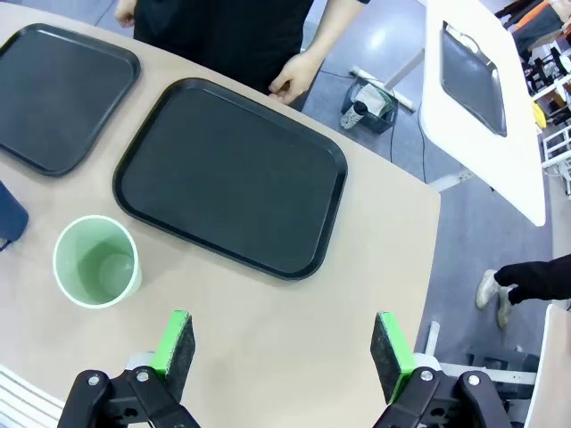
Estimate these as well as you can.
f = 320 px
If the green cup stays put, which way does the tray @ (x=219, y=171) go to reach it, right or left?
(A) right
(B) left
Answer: B
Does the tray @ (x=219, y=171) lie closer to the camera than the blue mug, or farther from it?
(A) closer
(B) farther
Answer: B
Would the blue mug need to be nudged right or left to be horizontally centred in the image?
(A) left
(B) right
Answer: B
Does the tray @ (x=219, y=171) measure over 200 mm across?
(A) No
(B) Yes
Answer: B
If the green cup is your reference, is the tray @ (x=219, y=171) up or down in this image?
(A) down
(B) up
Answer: B
